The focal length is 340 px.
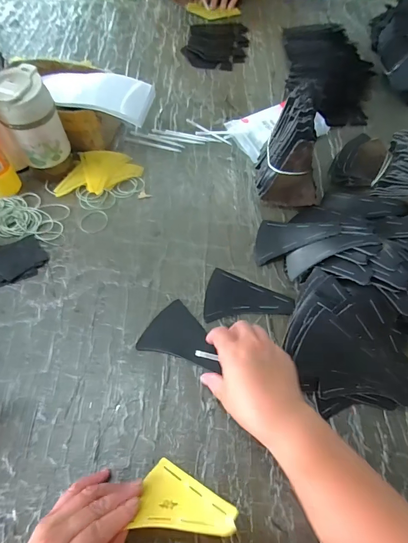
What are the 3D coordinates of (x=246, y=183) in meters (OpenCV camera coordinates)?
(0.073, -0.152, 0.594)

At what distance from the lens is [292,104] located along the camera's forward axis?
50.7 cm

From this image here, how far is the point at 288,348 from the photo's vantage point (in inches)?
16.62

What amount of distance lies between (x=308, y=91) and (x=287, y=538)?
21.98 inches

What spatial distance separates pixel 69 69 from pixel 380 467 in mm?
759

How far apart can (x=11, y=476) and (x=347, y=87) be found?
0.84 m

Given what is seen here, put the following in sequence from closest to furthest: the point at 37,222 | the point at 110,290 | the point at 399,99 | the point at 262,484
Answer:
1. the point at 262,484
2. the point at 110,290
3. the point at 37,222
4. the point at 399,99

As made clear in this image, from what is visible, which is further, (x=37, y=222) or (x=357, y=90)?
(x=357, y=90)

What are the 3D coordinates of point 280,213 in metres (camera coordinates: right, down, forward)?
(0.125, -0.096, 0.563)

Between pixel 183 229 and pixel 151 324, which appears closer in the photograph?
pixel 151 324

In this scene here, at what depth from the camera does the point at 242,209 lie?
0.57 metres

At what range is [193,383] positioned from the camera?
0.42 m

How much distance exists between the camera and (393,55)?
68.5 cm

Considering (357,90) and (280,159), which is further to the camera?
(357,90)

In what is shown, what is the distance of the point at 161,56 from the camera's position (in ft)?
2.60

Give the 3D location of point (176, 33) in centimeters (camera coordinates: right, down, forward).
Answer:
(-6.7, -57.9, 83.5)

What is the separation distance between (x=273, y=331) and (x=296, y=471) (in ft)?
0.59

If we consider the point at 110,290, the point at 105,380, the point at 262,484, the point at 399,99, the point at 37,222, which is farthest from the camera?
the point at 399,99

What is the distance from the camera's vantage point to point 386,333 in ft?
1.32

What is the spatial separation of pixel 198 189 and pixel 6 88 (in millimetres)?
308

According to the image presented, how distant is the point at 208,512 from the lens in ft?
0.95

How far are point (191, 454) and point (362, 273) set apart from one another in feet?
0.97

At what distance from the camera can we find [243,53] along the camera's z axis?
79.5cm
